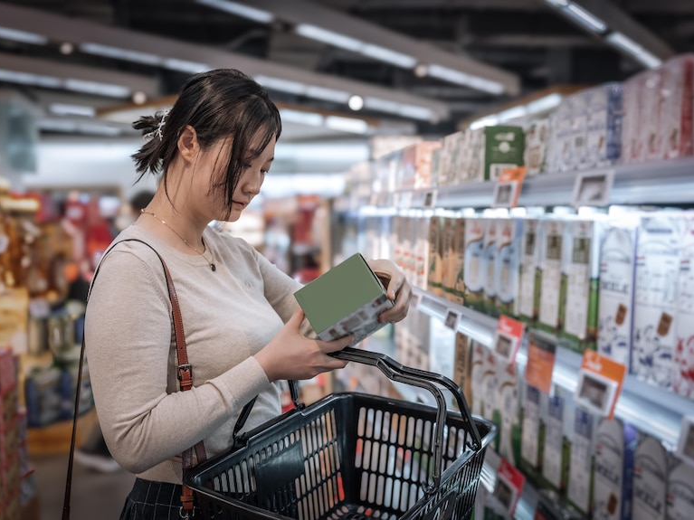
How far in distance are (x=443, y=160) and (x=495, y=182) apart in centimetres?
56

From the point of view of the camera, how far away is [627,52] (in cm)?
584

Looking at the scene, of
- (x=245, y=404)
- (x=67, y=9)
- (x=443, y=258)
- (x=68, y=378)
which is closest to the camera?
(x=245, y=404)

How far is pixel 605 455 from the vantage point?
142 centimetres

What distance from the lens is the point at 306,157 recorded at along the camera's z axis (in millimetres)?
12979

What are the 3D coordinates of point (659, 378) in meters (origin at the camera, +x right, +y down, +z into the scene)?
(0.63, 0.24, 1.21)

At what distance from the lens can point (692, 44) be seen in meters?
6.99

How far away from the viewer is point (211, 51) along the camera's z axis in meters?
6.15

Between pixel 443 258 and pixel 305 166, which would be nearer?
pixel 443 258

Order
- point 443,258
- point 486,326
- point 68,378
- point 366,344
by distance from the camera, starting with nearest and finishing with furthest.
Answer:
point 486,326 → point 443,258 → point 366,344 → point 68,378

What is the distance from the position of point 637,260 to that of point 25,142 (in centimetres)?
811

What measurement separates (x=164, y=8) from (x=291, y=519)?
7.85 meters

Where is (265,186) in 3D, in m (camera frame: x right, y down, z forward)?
(-1.78, -1.60, 13.29)

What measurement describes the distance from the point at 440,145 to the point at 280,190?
10855mm

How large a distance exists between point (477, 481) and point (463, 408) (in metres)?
0.18

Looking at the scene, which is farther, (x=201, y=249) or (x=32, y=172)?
(x=32, y=172)

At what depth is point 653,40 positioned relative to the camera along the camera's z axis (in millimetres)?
5679

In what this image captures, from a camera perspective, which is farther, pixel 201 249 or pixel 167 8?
pixel 167 8

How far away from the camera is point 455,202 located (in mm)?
2138

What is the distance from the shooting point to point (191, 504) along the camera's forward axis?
1.12 metres

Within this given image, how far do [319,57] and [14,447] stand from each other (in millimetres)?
6049

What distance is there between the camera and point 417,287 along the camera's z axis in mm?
2669

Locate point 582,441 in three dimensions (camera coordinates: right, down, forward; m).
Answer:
(0.60, 0.47, 1.53)
